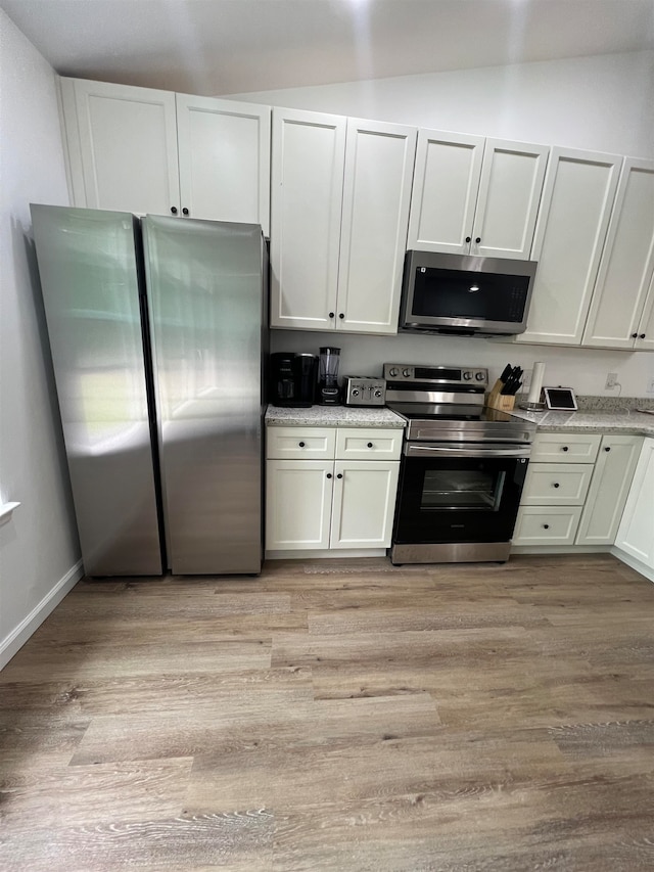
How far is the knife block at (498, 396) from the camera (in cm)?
262.7
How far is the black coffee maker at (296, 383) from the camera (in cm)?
225.0
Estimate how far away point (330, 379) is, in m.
2.404
